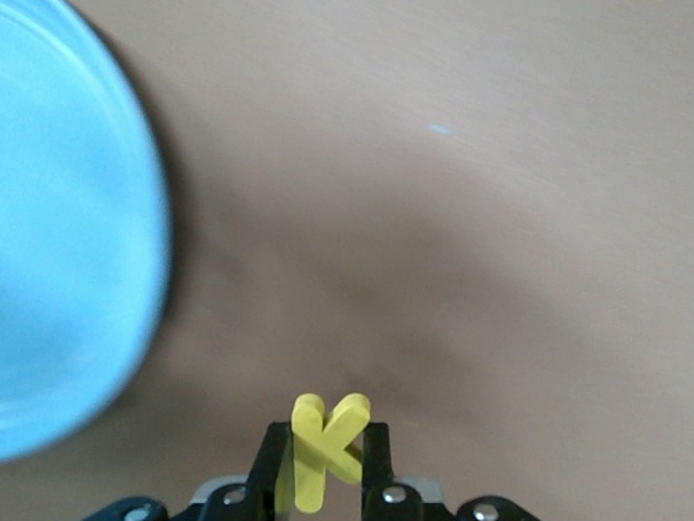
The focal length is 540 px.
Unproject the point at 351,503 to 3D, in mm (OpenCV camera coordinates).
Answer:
(2, 104, 230)

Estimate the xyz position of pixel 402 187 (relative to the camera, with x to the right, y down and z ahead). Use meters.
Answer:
(0.021, -0.027, 0.201)

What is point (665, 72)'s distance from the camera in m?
0.184

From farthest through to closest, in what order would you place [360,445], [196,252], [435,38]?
1. [196,252]
2. [435,38]
3. [360,445]

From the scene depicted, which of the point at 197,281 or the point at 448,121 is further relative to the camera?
the point at 197,281

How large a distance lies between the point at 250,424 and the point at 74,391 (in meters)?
0.069

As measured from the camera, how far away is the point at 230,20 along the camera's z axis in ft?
0.639

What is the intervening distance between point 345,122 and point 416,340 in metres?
0.088

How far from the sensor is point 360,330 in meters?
0.214

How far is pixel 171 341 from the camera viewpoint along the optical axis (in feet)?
0.729

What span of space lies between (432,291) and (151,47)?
0.140 meters

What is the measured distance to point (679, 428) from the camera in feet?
0.686

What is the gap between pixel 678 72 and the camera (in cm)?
18.4

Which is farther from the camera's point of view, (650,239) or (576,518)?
(576,518)

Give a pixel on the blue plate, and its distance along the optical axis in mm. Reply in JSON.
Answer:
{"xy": [38, 176], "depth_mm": 207}

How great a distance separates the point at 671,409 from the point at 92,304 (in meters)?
0.231

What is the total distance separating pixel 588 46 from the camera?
0.185m

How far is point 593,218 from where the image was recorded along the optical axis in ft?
0.644
